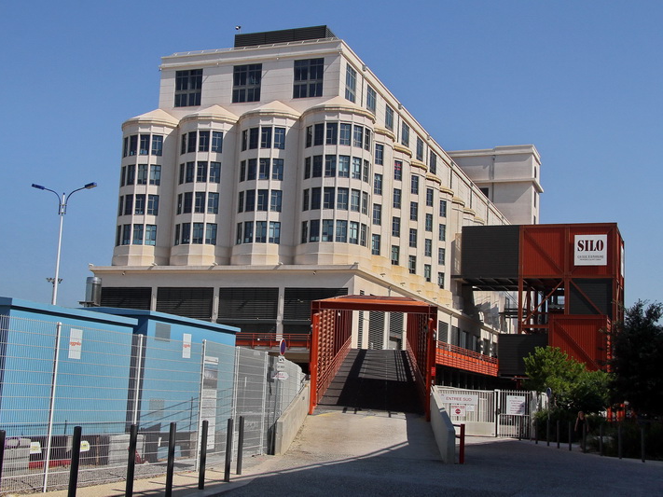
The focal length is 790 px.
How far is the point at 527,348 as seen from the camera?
200ft

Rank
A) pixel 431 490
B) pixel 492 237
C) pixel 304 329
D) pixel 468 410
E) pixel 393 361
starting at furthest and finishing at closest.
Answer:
pixel 492 237 > pixel 304 329 > pixel 393 361 > pixel 468 410 > pixel 431 490

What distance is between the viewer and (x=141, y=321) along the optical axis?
17.1 metres

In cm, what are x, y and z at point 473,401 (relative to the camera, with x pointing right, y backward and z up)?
(515, -2877, -556)

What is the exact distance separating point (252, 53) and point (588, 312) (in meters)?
34.1

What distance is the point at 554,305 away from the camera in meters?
68.2

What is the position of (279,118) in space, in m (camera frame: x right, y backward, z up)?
(-4.06, -61.35, 10.08)

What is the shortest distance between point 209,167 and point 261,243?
324 inches

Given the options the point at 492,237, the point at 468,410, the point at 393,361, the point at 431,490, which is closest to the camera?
the point at 431,490

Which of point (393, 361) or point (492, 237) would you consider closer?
point (393, 361)

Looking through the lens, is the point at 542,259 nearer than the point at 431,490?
No

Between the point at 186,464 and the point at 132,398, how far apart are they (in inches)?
95.5

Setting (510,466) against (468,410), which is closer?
(510,466)

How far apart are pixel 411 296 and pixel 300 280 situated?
12732 millimetres

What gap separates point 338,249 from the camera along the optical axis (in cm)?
5830

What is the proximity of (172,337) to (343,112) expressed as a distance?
4387 cm

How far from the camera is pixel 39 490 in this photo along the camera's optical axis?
10.8m

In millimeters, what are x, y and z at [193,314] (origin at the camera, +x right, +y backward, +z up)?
(-10552, -60194, -5060)

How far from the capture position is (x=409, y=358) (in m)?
49.1

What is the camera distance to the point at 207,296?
6005 cm

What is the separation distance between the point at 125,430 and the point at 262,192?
4885 centimetres

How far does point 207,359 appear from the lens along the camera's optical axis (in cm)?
1484

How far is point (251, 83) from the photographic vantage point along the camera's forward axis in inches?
2590
